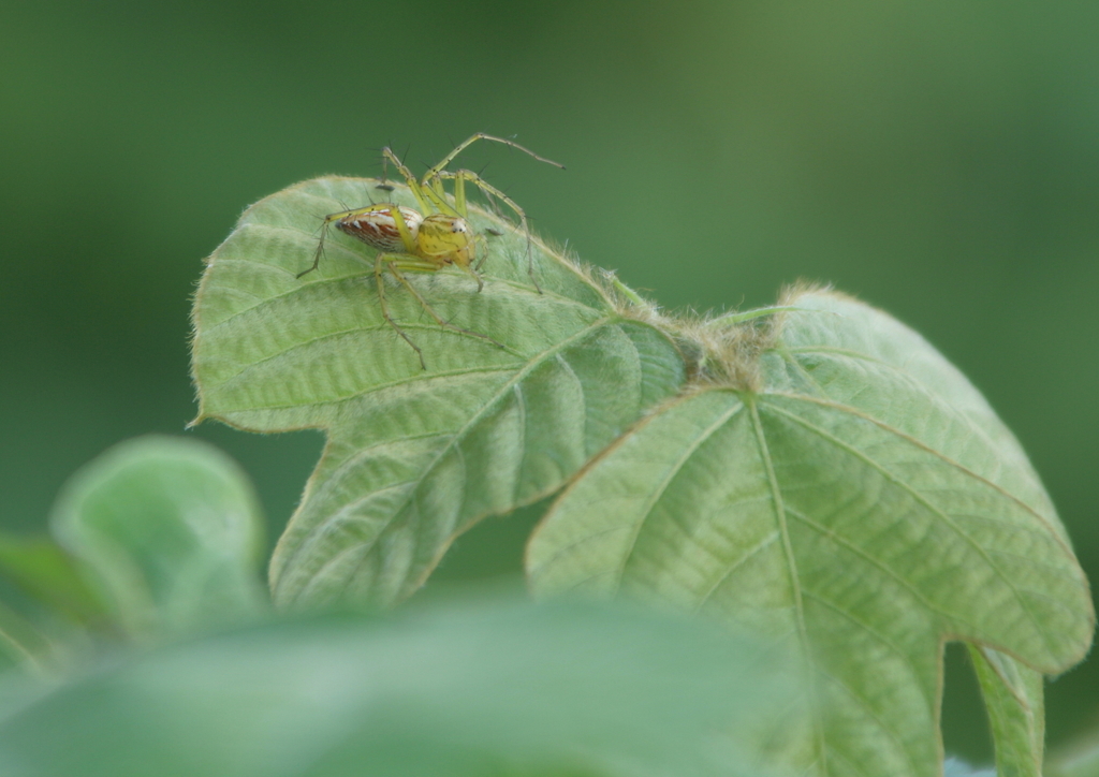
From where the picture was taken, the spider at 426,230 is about 0.099 m away.
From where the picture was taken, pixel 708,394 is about 0.084 m away.
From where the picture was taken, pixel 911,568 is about 0.082 m away.
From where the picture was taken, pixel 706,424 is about 0.083 m away.
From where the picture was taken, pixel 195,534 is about 0.089 m away.
